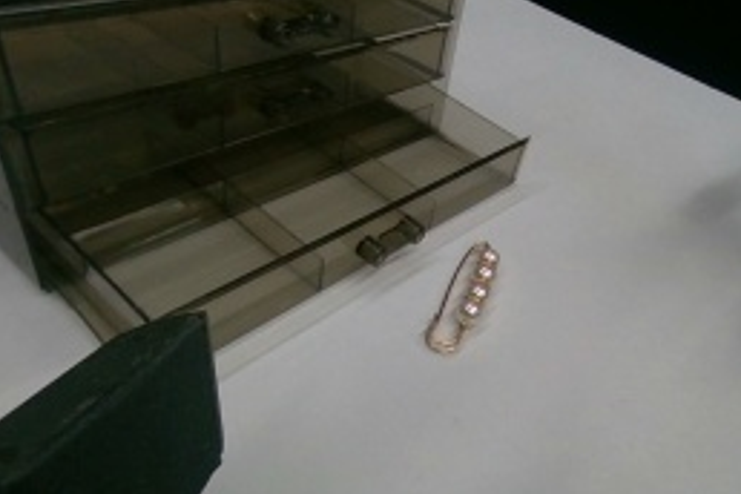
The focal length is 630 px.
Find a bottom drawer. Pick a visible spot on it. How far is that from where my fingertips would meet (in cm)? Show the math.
Where the fingertips would meet: at (518, 334), depth ≈ 11.4 cm
Bottom drawer: at (225, 236), depth ≈ 27.9 cm
Ahead = object depth - fingertip depth = 27.9 - 11.4 = 16.5 cm
Right of the fingertips ≈ -11.7 cm
Down from the fingertips ≈ -3.3 cm
Straight-line distance = √(ahead² + right² + down²) = √(16.5² + (-11.7)² + (-3.3)²) = 20.5 cm
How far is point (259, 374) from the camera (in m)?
0.232
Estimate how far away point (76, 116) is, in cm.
20.8
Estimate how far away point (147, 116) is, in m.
0.229
